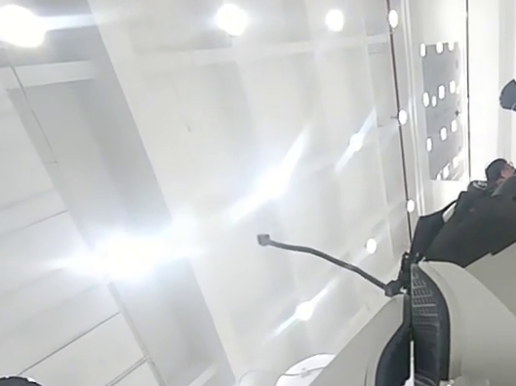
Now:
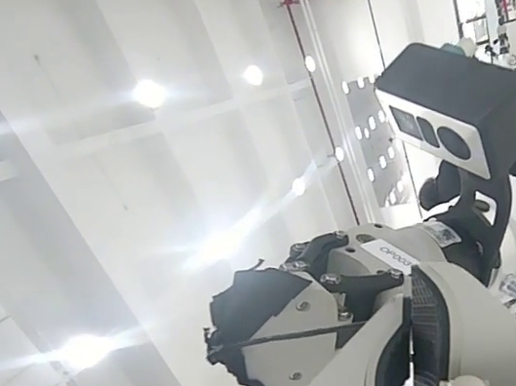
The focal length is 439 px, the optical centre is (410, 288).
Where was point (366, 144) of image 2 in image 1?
[431, 112]
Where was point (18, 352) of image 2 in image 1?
[69, 245]
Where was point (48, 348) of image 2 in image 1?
[96, 248]
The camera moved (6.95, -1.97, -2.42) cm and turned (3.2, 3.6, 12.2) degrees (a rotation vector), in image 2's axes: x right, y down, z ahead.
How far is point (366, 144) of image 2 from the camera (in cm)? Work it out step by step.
Match in image 1: (431, 112)
Lens distortion: small
Corrected for the turn = (431, 112) rotated by (-3.2, -3.6, -12.2) degrees = (369, 142)
Disparity in x = 369 - 366 = 3 px, too small to triangulate
Estimated depth ~ 694.2 cm
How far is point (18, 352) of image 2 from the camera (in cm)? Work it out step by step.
Match in image 1: (69, 245)
Lens distortion: small
Corrected for the turn = (69, 245) rotated by (-3.2, -3.6, -12.2) degrees = (23, 348)
Disparity in x = 23 - 18 = 5 px, too small to triangulate
Estimated depth ~ 385.7 cm
